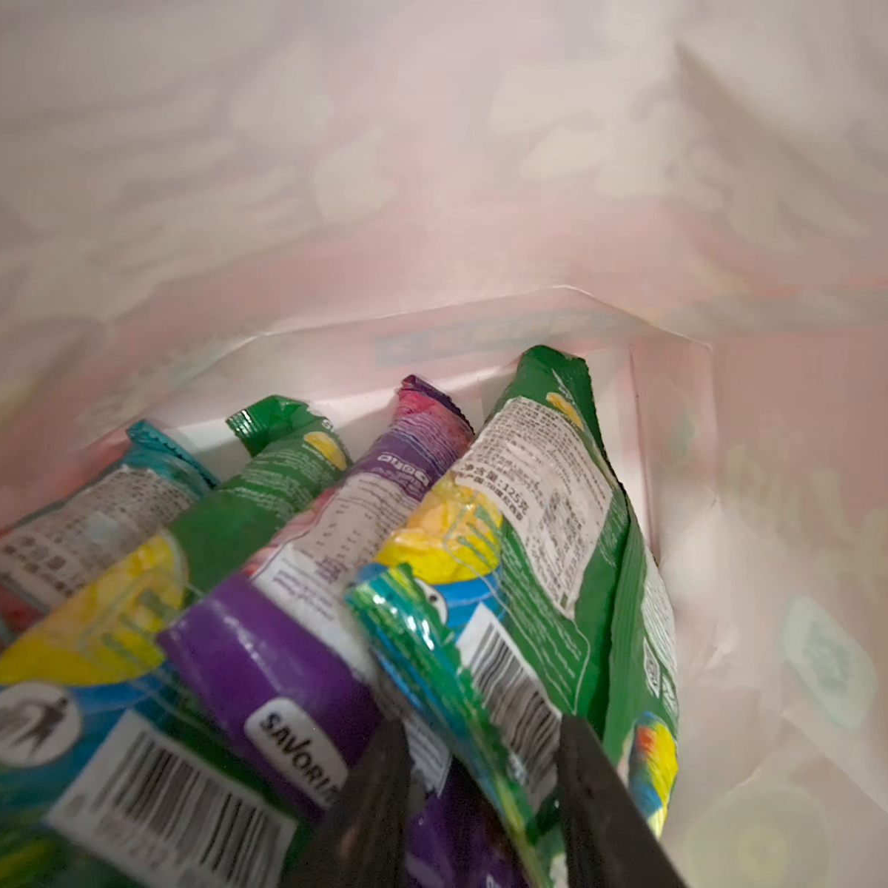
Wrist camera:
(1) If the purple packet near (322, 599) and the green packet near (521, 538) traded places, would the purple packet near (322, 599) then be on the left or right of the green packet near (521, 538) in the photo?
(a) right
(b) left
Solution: (a) right
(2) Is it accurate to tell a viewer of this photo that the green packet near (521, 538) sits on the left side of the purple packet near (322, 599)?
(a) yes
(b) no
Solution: (b) no
